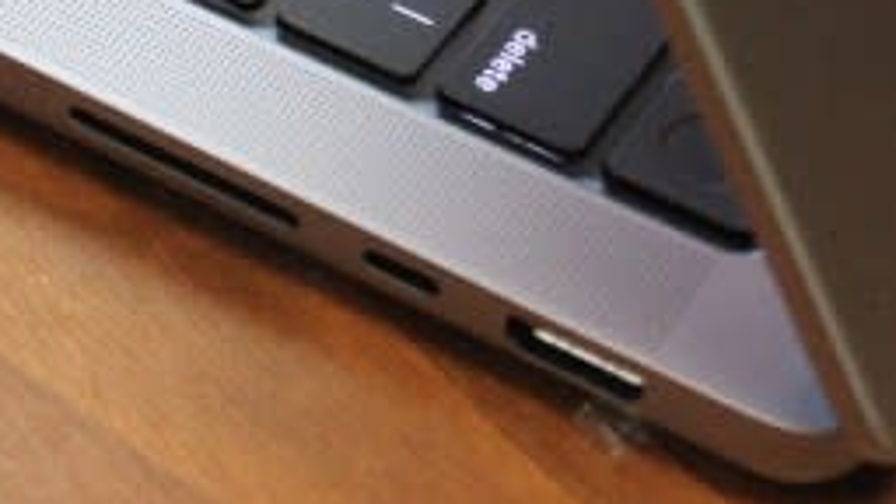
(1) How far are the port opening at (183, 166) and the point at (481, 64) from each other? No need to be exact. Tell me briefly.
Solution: Best guess: 0.03 m.
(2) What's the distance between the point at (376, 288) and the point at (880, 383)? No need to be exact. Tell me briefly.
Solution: roughly 0.06 m
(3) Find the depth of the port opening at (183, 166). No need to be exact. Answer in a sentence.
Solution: The port opening at (183, 166) sits about 0.46 m away.
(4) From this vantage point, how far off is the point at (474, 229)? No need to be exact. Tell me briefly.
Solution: Maybe 0.45 m.
